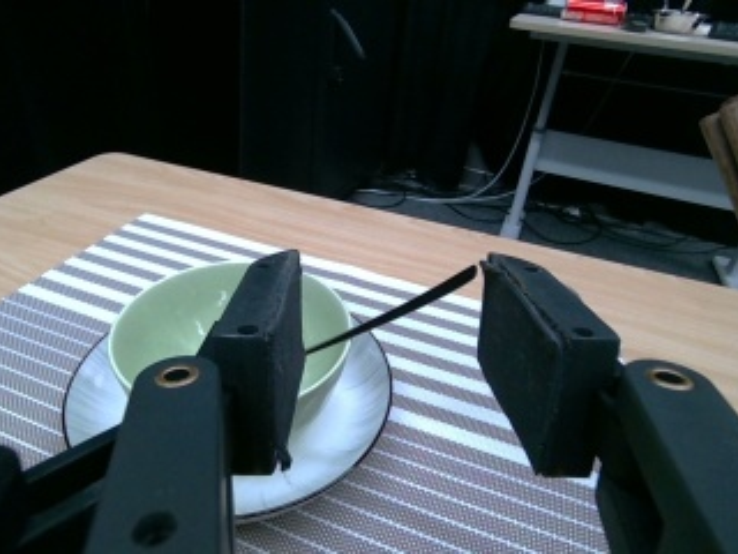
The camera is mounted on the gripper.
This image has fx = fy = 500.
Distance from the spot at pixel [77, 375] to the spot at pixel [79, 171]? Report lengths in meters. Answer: About 0.382 m.
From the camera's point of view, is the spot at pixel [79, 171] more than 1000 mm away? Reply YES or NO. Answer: NO.
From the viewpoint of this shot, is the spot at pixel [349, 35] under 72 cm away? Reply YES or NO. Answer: NO.
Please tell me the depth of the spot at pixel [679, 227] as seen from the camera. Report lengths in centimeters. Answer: About 196.8 cm.
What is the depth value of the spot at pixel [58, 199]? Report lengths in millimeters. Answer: About 508 mm.
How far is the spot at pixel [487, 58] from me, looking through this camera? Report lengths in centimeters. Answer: About 189.2 cm.
